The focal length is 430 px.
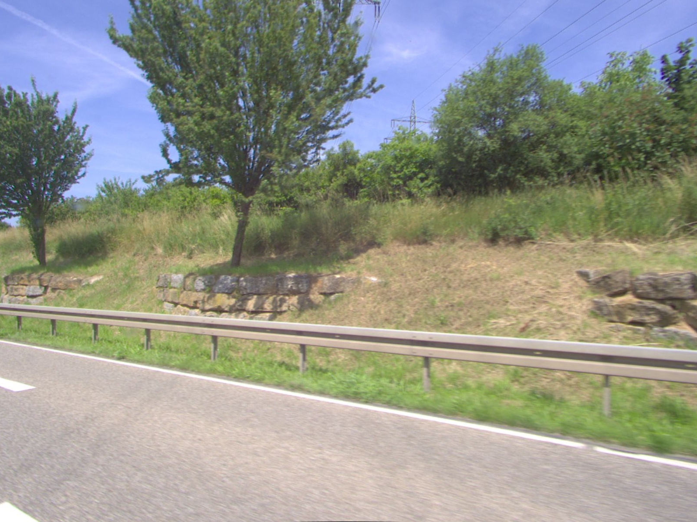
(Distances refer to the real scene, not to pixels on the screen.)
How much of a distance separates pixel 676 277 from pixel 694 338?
0.83 m

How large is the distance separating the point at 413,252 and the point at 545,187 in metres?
3.69

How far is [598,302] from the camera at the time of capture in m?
6.81

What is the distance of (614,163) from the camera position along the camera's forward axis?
9.77m

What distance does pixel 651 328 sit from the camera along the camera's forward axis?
628 centimetres

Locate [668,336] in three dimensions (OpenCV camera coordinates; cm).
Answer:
(451, 103, 606)

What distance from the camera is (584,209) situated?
30.8ft

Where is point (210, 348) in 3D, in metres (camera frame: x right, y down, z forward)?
(-2.79, 1.70, 8.58)

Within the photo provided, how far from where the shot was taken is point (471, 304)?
8.19 metres

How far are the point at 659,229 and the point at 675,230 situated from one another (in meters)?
0.26

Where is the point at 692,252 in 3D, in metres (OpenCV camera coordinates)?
(5.84, -0.14, 7.32)

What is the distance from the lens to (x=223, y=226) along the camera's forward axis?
49.6ft

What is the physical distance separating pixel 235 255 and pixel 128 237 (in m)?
9.30

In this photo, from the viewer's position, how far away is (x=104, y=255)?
18.2 meters

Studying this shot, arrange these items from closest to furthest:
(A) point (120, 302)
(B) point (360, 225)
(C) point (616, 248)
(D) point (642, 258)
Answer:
(D) point (642, 258), (C) point (616, 248), (B) point (360, 225), (A) point (120, 302)

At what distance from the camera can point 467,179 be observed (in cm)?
1219

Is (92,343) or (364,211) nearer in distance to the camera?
(92,343)

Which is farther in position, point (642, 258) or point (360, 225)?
point (360, 225)

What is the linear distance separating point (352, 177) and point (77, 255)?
13.2 meters

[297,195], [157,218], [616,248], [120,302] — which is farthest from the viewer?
[157,218]

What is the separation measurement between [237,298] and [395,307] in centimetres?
387

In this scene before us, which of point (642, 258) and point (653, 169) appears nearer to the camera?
point (642, 258)

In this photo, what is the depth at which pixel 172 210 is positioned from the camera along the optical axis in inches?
754
